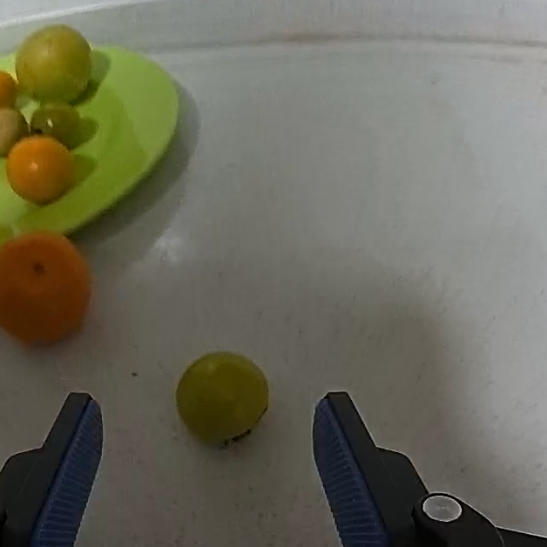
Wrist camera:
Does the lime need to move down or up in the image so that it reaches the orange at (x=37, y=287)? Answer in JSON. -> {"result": "up"}
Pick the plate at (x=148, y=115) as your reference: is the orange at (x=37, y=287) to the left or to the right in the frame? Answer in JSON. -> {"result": "left"}
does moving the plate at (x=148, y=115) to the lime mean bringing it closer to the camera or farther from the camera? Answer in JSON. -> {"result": "closer"}
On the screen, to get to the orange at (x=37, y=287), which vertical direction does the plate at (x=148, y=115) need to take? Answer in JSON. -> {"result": "down"}
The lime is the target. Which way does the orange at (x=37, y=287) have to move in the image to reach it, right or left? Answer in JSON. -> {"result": "right"}
